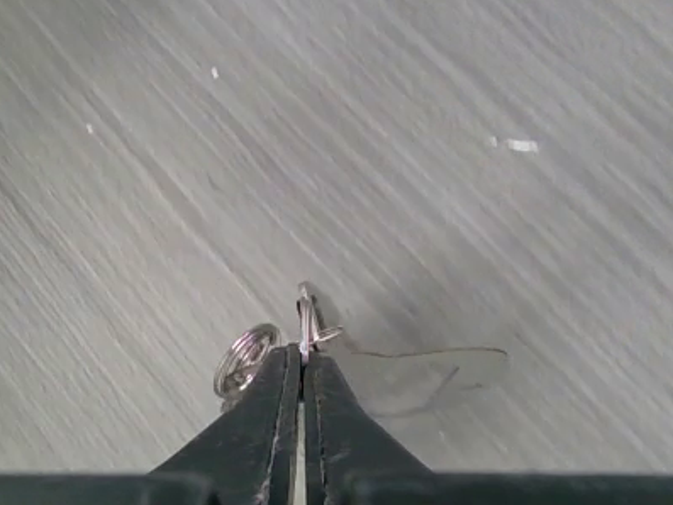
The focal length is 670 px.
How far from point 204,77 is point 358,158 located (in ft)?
0.311

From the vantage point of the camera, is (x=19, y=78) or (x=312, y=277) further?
(x=19, y=78)

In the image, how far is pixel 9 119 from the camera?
357 mm

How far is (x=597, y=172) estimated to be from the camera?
0.328m

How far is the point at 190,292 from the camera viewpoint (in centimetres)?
32.7

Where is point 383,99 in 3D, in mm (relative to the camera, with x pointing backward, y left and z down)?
(-345, -24, -78)

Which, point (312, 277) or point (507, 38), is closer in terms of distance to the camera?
point (312, 277)

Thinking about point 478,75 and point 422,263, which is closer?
point 422,263

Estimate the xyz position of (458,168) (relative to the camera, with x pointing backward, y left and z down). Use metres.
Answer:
(-0.333, -0.060, -0.041)

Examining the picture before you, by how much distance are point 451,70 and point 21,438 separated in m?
0.284

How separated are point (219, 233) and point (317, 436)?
0.811 ft

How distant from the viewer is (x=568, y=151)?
332 millimetres

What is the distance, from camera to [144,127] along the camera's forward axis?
13.80 inches

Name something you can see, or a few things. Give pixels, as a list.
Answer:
- small split ring (246, 363)

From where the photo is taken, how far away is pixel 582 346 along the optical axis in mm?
309

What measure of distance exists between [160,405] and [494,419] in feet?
0.518

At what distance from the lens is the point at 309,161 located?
339 millimetres

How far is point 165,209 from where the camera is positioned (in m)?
0.339
